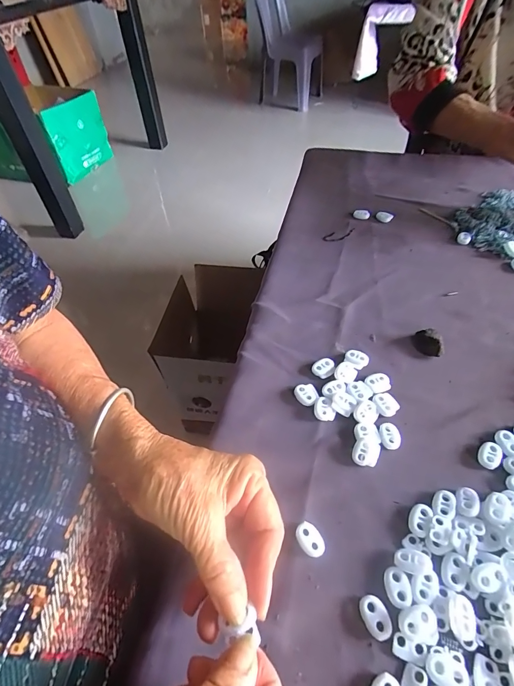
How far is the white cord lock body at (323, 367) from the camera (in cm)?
35.3
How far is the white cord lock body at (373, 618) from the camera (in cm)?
22.8
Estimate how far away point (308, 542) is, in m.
0.26
